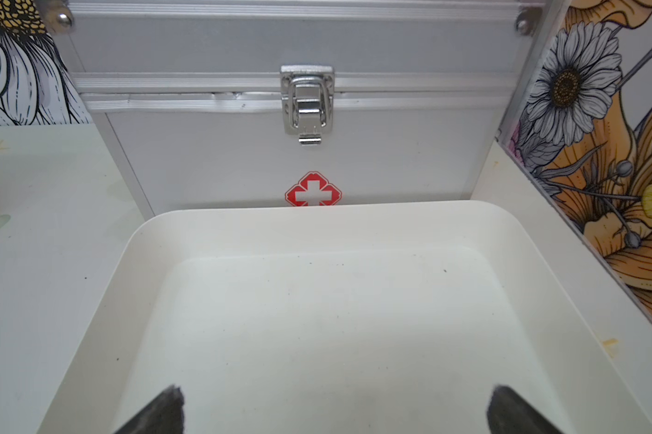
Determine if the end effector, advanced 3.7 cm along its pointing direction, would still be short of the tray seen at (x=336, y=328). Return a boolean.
True

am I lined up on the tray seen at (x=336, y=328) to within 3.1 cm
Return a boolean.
False

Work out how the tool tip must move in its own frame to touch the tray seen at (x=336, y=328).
0.1 cm left, 6.3 cm down, 9.2 cm forward

